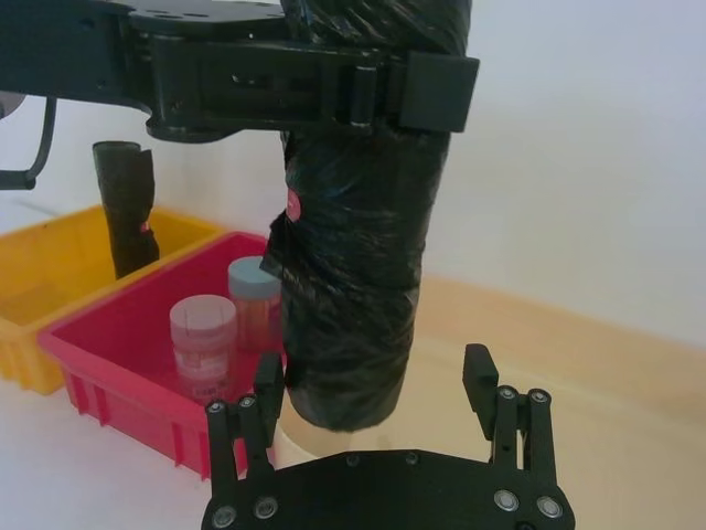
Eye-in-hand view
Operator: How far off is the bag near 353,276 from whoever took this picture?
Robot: 13.5cm.
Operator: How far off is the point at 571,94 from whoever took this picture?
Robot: 34.4cm.
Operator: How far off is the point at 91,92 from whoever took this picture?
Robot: 10.5cm.
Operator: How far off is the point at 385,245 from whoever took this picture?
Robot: 13.0cm.
